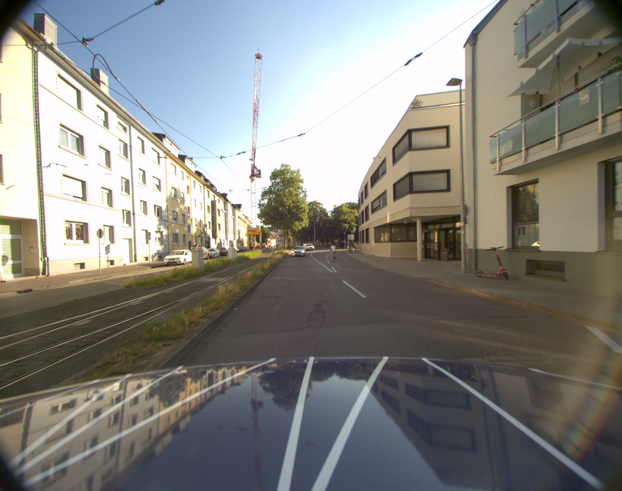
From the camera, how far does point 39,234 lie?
1222 centimetres

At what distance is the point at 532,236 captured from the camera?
7.58 m

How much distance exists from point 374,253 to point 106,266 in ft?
82.4

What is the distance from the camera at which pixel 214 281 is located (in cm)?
1059

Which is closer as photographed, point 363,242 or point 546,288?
point 546,288

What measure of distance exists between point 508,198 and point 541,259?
2.40m

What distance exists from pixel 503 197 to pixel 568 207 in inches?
82.7

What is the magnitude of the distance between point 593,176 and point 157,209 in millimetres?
31937

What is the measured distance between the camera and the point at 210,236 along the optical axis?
143 feet

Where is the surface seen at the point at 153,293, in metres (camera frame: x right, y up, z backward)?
(-5.98, -1.70, -8.20)

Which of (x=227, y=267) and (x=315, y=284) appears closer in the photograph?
(x=315, y=284)

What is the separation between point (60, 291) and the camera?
9.62 meters

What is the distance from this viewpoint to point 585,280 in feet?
19.7

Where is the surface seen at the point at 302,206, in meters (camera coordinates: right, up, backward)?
(-1.89, 8.23, -43.40)

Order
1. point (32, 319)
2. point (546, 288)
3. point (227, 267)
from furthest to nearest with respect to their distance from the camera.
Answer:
point (227, 267), point (546, 288), point (32, 319)

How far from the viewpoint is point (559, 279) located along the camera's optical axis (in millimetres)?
6526

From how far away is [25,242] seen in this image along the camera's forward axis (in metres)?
12.0

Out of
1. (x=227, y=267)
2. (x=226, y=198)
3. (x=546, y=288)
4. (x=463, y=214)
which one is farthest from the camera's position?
(x=226, y=198)

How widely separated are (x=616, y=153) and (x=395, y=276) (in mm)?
6823

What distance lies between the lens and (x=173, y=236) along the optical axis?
27724 mm

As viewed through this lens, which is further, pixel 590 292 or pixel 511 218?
pixel 511 218

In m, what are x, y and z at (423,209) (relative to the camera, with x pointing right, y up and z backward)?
(7.76, 2.65, -15.19)

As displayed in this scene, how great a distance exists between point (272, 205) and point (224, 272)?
27751mm
